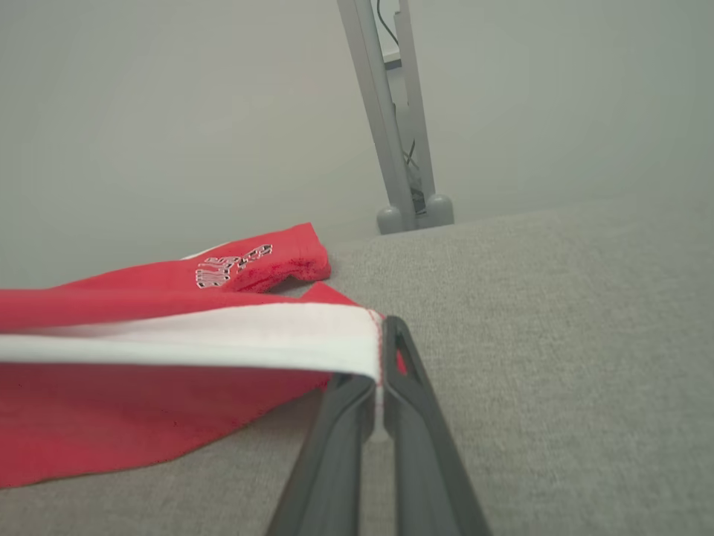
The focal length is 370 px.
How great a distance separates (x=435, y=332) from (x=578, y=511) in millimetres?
91

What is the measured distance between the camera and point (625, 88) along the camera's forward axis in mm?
430

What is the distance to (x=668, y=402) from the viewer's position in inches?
4.70

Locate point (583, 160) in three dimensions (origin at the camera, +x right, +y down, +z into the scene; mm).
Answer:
(306, -146, 489)

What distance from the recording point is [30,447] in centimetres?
16.8

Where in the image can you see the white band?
[196,338]

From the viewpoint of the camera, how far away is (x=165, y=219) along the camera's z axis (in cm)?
60.7

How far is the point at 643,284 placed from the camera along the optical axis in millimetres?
167

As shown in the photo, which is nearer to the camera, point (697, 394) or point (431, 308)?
point (697, 394)

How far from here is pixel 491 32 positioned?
0.419 m

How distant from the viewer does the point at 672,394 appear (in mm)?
122

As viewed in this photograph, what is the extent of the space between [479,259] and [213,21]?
42.6 cm

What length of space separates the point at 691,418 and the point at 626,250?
10.3 centimetres

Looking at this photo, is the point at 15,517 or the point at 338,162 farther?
the point at 338,162

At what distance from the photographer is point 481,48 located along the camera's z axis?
0.430 meters

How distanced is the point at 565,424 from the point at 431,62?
0.441 metres

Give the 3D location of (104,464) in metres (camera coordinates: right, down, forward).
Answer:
(-0.113, 0.088, 0.159)
